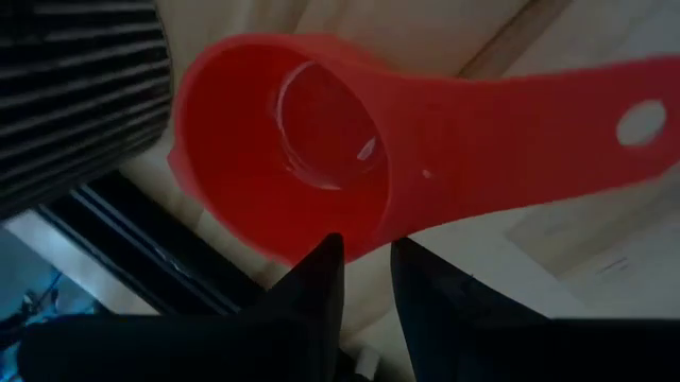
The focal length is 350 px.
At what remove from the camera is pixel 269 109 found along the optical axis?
0.137 m

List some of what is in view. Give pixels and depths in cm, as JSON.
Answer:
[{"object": "handle", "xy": [596, 118], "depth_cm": 10.0}, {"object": "red cup", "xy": [308, 159], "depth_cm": 14.7}]

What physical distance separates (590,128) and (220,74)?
117 millimetres

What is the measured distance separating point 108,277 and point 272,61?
10.48 inches

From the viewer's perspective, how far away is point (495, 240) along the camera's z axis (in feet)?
0.461

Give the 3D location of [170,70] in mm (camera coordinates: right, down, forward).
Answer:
(-80, -58, 160)

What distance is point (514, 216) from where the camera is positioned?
132 mm

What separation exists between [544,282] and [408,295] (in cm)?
8.5

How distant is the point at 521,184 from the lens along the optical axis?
0.112 metres

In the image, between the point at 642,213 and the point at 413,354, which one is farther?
the point at 642,213

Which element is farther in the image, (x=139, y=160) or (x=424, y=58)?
(x=139, y=160)

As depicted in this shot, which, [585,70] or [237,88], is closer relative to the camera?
[585,70]

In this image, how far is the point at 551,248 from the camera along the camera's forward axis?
0.133m

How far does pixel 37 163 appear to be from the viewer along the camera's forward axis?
12.3 centimetres

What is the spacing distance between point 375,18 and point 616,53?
72 mm

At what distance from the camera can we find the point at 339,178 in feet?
0.475

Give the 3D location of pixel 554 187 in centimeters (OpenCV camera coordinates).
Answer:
(6.9, -0.2, 11.2)

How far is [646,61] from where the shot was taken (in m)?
0.094
